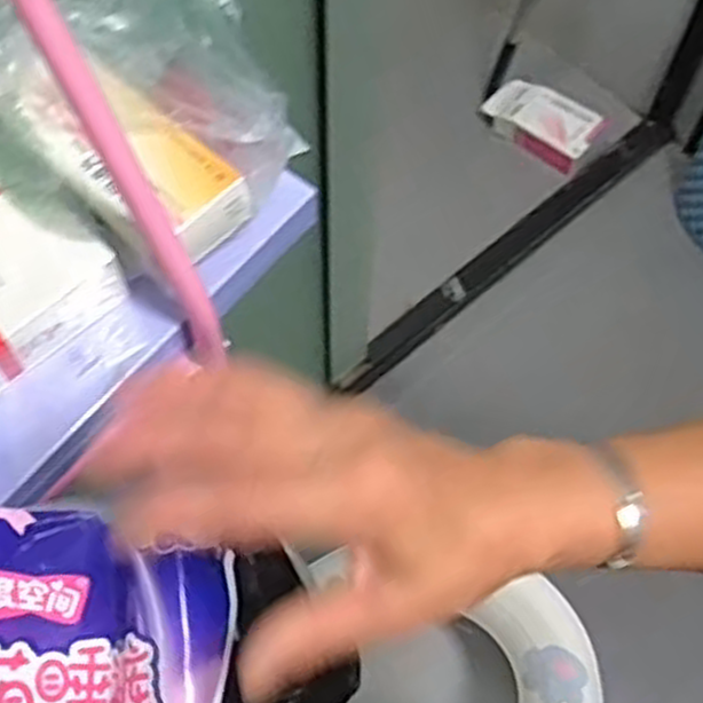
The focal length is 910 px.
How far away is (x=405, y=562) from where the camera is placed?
297 mm

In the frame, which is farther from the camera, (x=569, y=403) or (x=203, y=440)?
(x=569, y=403)

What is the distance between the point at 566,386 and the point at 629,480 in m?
1.73

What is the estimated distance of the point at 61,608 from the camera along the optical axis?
362 mm

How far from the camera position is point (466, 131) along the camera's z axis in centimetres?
180.6

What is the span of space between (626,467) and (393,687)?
0.82 metres

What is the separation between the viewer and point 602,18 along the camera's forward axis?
5.691 feet

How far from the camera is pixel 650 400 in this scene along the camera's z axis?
1.92 meters

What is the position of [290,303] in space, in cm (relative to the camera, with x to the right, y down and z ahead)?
(-8.0, -5.5, 114.8)

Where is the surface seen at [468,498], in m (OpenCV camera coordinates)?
(0.039, 0.051, 0.308)

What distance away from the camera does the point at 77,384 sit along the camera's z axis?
49.2 centimetres

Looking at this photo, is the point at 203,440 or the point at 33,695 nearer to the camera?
the point at 203,440

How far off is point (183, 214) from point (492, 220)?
1.45m

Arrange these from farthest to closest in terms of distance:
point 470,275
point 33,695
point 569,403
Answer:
point 569,403 > point 470,275 > point 33,695

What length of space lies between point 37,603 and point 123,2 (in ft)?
1.24

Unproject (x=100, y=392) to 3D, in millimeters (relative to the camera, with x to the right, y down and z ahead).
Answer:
(-140, 24, 492)

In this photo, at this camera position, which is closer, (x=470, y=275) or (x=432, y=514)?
(x=432, y=514)

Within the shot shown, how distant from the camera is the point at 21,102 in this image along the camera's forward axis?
500 millimetres

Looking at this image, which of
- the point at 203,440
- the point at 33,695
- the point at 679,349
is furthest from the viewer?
the point at 679,349

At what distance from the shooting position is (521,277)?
1983mm

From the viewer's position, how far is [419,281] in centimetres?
194.4

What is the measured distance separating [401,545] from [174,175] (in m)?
0.28

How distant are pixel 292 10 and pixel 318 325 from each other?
0.49 metres
